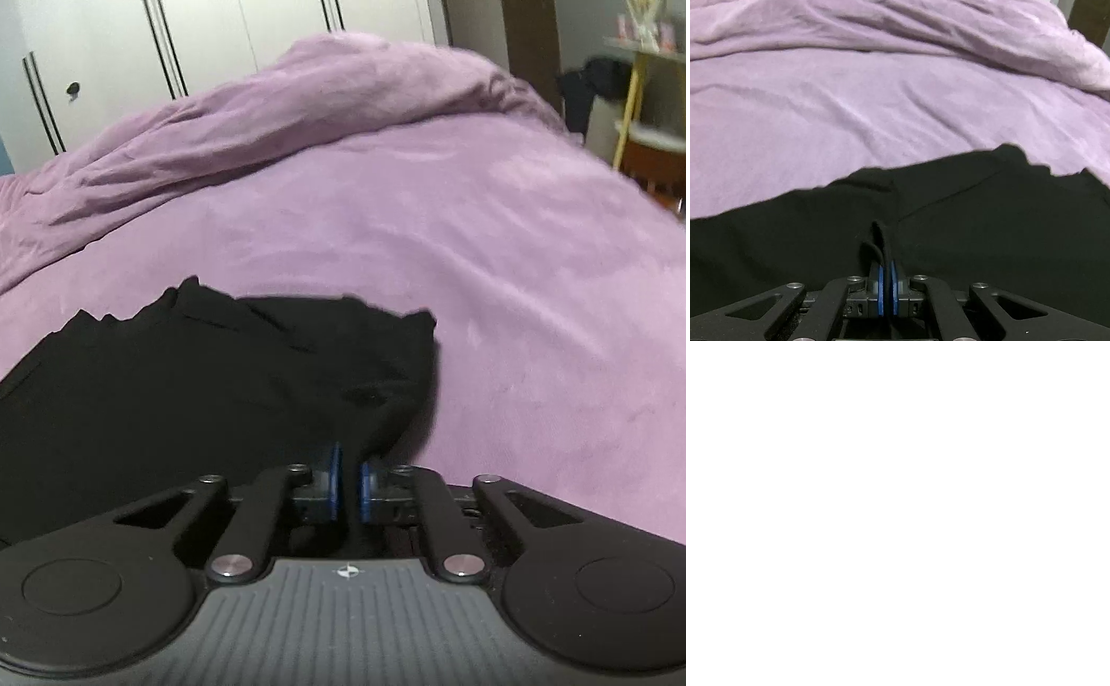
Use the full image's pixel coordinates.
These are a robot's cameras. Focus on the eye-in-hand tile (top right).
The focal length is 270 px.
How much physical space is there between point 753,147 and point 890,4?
1.480 feet

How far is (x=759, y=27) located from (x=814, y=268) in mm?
532

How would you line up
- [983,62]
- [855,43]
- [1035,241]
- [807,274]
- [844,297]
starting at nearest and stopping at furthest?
1. [844,297]
2. [807,274]
3. [1035,241]
4. [855,43]
5. [983,62]

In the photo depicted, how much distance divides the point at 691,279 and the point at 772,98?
257 mm

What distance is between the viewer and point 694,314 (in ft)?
0.404

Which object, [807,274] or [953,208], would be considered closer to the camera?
[807,274]

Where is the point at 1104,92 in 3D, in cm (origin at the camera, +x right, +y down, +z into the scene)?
(63.7, -26.4, 65.4)

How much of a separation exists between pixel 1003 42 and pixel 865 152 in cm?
48.5

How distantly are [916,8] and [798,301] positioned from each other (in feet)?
1.990

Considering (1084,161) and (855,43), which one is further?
(855,43)

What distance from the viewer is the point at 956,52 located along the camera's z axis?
0.563 m

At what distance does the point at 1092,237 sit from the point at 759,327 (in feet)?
0.958

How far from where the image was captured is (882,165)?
0.264 m

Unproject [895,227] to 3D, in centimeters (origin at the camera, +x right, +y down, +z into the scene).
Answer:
(-0.3, 4.2, 20.3)

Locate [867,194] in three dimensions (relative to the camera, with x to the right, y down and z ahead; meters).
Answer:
(-0.026, 0.019, 0.220)

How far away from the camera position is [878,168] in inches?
9.65

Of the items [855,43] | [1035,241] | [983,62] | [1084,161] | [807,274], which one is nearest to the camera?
[807,274]

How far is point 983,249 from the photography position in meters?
0.200

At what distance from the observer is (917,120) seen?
334mm

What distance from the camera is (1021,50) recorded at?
0.563 m

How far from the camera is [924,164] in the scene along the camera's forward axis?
25.9cm

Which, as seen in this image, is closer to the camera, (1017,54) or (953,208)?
(953,208)

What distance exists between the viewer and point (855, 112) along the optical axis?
0.329 meters
